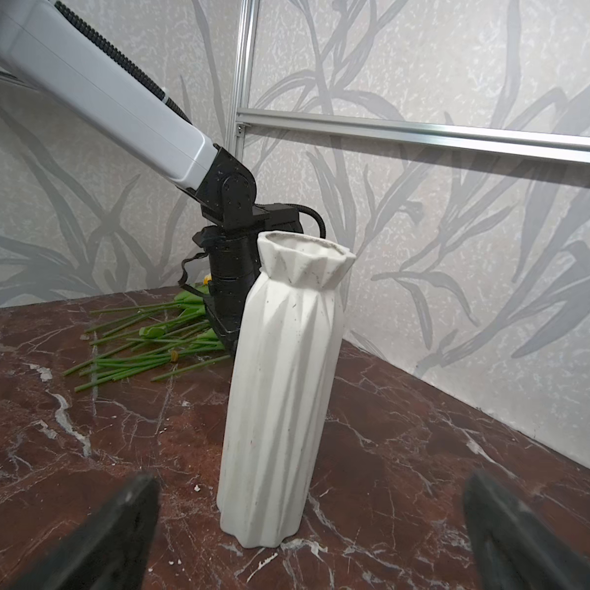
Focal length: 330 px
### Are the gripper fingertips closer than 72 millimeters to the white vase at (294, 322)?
Nope.

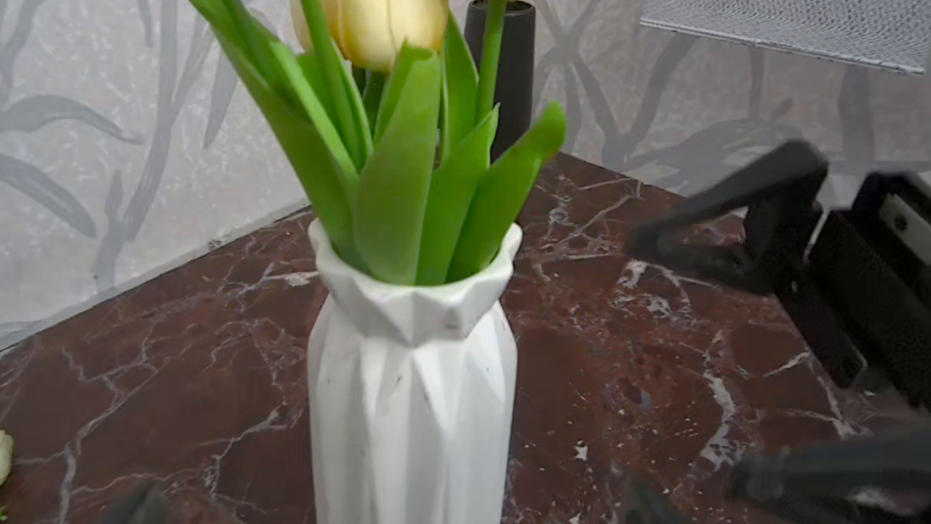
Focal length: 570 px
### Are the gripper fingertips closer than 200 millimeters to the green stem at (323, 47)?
Yep.

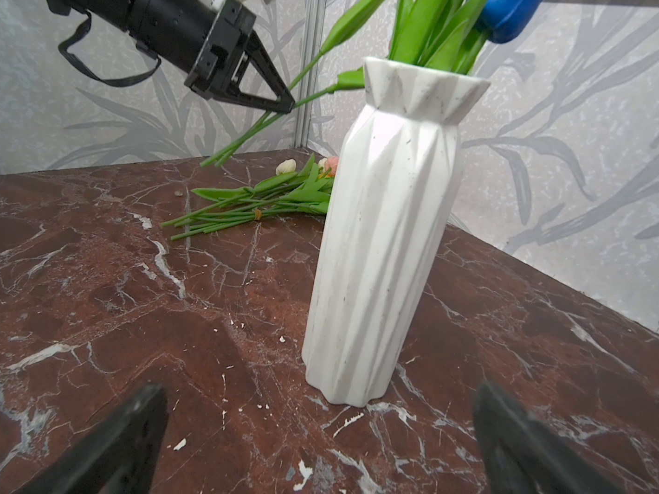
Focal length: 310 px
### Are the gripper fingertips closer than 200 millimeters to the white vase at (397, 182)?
Yep.

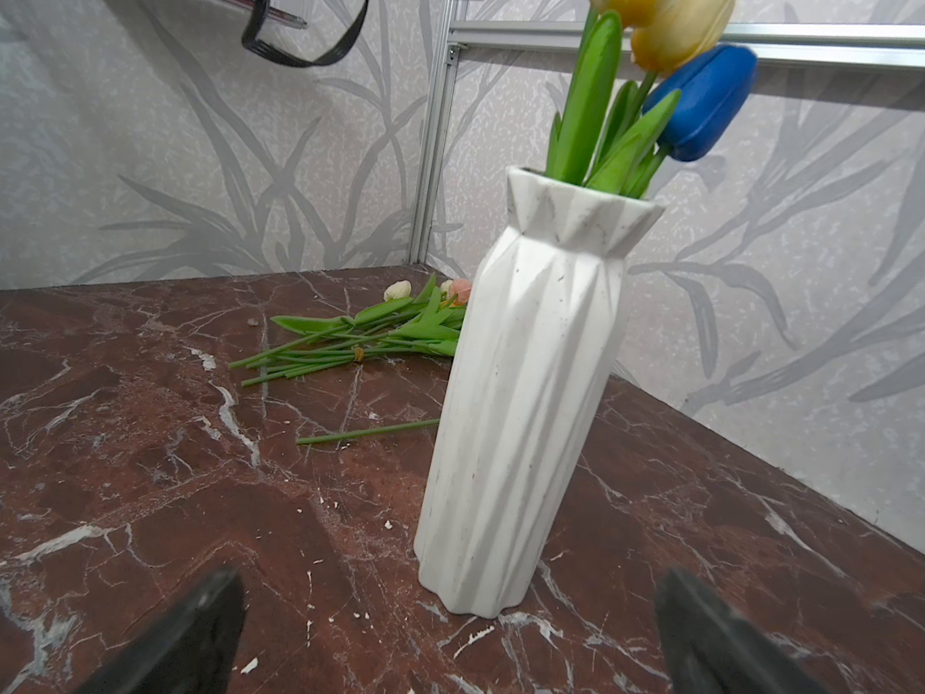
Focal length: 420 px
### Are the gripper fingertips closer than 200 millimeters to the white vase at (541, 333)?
Yep.

